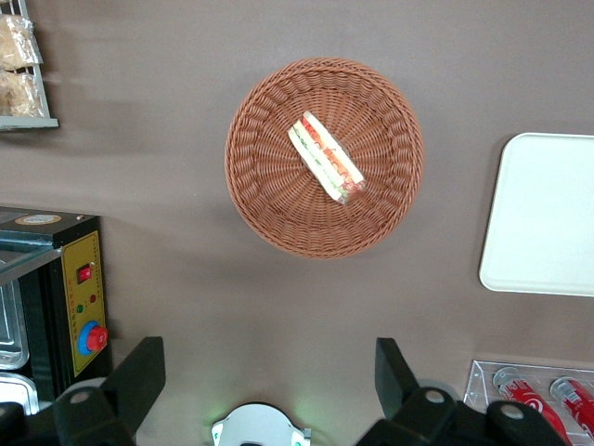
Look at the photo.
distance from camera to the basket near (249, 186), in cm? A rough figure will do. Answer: It's 57 centimetres away.
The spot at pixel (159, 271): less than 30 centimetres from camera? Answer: No.
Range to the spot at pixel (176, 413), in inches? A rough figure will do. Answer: Roughly 29 inches.
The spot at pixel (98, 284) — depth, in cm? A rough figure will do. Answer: Around 65 centimetres.
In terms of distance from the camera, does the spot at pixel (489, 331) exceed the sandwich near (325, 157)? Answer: Yes.
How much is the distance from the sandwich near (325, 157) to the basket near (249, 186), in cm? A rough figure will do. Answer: My estimate is 15 centimetres.
